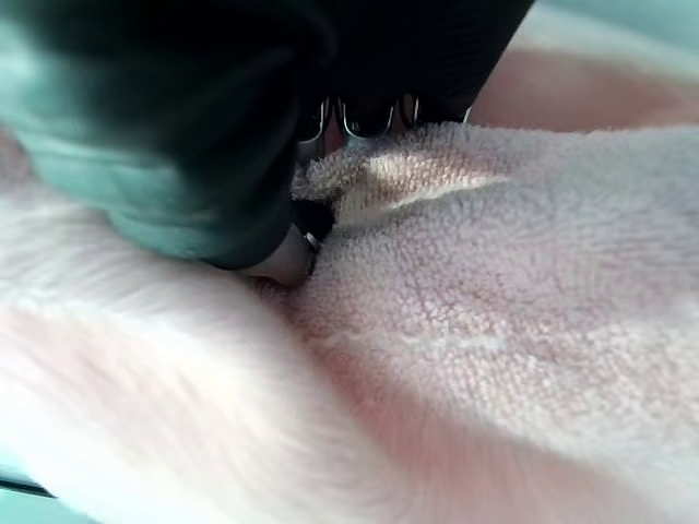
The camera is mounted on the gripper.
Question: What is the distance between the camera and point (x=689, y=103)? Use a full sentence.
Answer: In camera coordinates, point (x=689, y=103) has a depth of 119mm.

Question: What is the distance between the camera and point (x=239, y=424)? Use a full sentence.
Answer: In camera coordinates, point (x=239, y=424) has a depth of 91mm.

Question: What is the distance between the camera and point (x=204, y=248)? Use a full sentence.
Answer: In camera coordinates, point (x=204, y=248) has a depth of 81mm.

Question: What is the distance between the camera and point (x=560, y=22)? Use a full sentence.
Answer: In camera coordinates, point (x=560, y=22) has a depth of 148mm.

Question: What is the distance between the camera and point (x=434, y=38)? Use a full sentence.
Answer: In camera coordinates, point (x=434, y=38) has a depth of 81mm.

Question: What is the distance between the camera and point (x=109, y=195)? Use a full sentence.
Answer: In camera coordinates, point (x=109, y=195) has a depth of 66mm.

